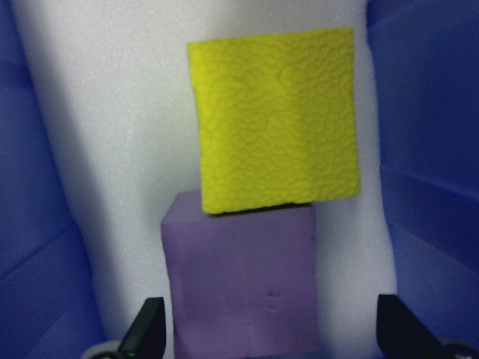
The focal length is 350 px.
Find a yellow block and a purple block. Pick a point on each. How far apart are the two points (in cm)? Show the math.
Yellow block: at (275, 104), depth ≈ 12.3 cm
Purple block: at (242, 272), depth ≈ 13.2 cm
Gap in the image plane ≈ 6.3 cm
Depth gap = 13.2 - 12.3 = 0.9 cm
Distance = sqrt(gap in the image plane^2 + depth gap^2) = sqrt(6.3^2 + 0.9^2) = 6.4 cm
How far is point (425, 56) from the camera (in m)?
0.138
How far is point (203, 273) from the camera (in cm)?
13.2
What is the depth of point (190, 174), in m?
0.191
